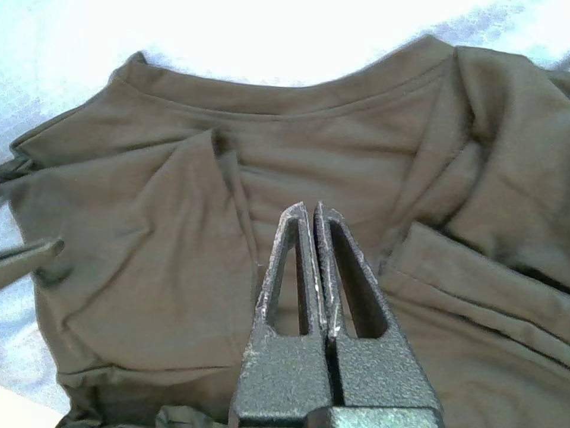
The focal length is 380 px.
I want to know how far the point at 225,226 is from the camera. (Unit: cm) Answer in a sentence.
Measured from the camera, the point at 225,226 is 25.0 cm away.
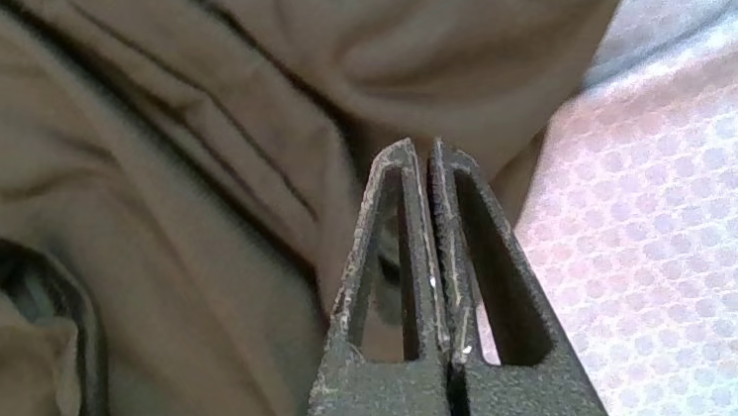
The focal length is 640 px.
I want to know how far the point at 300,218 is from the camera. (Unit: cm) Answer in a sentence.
Measured from the camera, the point at 300,218 is 21.5 cm away.
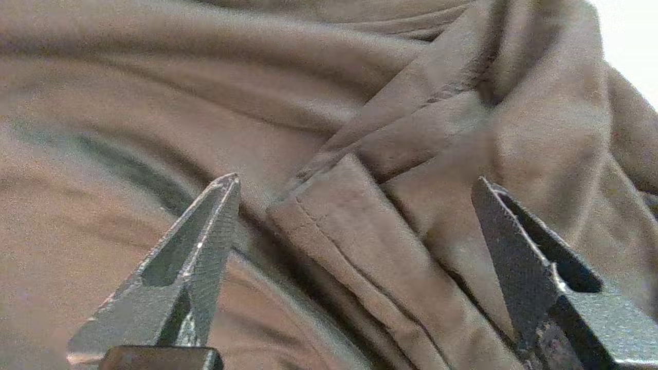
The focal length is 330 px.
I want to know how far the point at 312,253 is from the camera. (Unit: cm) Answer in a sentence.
Measured from the camera, the point at 312,253 is 13.6 cm away.
